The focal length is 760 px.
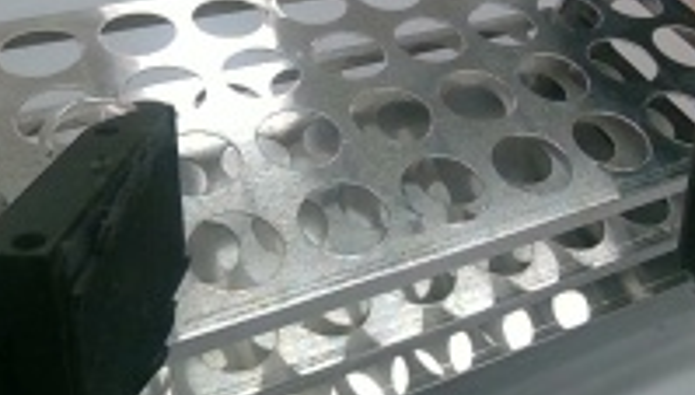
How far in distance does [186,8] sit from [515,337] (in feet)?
0.404

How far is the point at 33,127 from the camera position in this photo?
162 mm

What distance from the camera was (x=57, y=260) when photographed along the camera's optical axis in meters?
0.068

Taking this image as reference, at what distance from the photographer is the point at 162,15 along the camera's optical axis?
19.2 centimetres

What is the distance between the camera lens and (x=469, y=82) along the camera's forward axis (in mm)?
187

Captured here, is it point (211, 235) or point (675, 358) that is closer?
point (211, 235)

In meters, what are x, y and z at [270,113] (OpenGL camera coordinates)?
(-0.017, 0.019, -0.171)

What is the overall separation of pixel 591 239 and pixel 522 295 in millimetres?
26

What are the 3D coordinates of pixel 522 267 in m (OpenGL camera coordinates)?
(0.043, -0.017, -0.188)

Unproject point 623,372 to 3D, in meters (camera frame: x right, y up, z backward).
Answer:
(0.080, -0.050, -0.223)

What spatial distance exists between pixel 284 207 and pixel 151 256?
67 millimetres

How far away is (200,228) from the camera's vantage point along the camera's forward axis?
149 mm

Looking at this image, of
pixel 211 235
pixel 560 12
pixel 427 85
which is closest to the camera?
pixel 211 235

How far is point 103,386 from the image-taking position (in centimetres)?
7.6

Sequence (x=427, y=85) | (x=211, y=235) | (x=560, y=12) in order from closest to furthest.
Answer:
(x=211, y=235), (x=427, y=85), (x=560, y=12)

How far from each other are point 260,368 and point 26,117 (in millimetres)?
73

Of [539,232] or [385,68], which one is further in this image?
[385,68]

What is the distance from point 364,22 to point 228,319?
95 millimetres

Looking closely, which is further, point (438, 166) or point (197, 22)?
point (197, 22)

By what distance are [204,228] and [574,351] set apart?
12.8cm

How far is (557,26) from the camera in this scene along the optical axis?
0.679 ft

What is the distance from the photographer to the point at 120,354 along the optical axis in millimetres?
80

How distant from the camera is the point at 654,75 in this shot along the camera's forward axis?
0.643ft
